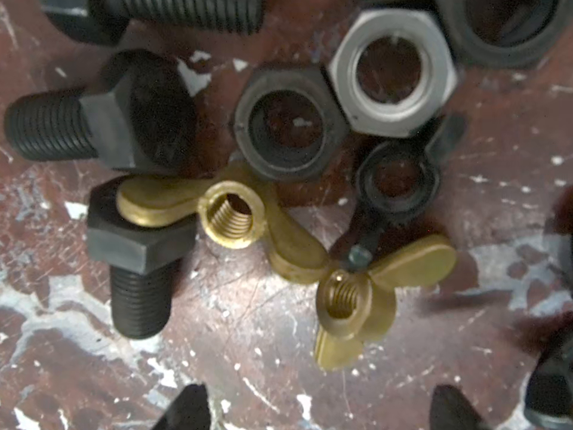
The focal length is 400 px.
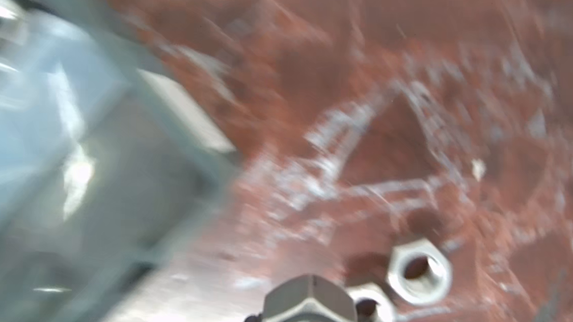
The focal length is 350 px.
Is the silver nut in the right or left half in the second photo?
right

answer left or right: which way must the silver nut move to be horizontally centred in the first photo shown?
left

